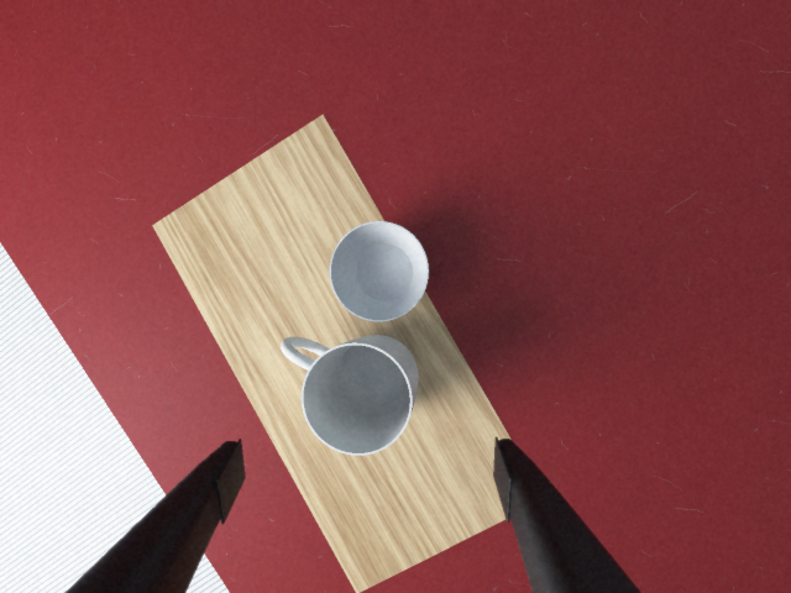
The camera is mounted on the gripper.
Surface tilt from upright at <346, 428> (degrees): 2
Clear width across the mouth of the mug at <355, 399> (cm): 8.6
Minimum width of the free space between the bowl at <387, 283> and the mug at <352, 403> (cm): 1.4
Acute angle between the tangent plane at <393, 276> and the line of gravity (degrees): 90
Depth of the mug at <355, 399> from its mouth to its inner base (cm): 10.0
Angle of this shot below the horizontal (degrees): 82
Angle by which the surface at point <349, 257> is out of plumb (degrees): 26
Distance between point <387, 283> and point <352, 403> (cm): 12.5
